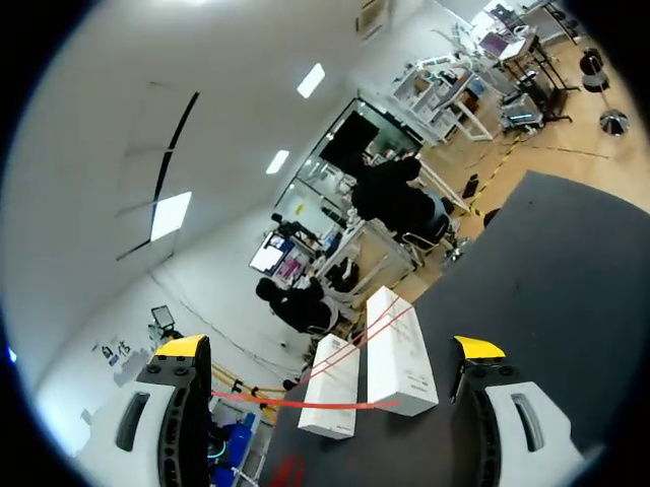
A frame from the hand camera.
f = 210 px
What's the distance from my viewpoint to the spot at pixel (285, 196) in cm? 526 cm or so.
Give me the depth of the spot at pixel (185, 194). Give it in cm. It's 216 cm away.
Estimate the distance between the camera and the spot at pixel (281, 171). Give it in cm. Looks like 519 cm.
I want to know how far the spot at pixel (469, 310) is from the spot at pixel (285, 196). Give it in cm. I get 532 cm.
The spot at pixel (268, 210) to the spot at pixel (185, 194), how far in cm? 348 cm or so.
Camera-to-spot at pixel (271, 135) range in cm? The spot at pixel (271, 135) sits about 331 cm away.
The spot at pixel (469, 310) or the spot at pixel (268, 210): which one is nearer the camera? Pretty sure it's the spot at pixel (469, 310).
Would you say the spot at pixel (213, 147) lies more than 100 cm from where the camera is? Yes
